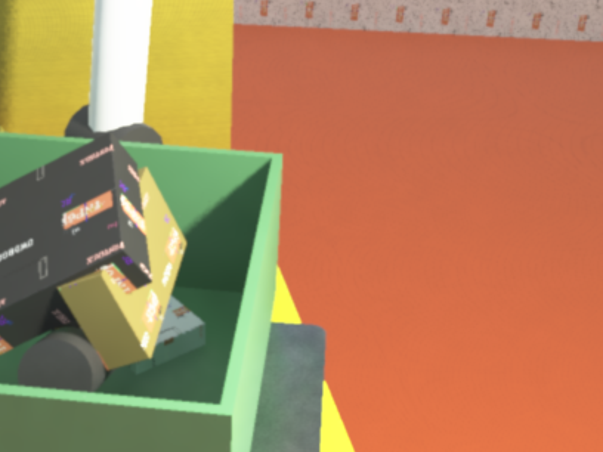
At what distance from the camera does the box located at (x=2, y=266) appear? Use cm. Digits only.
86.3

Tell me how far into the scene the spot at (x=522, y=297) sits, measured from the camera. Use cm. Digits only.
252.9

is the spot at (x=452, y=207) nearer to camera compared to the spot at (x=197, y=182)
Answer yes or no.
No

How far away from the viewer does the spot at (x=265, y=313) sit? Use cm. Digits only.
102.6

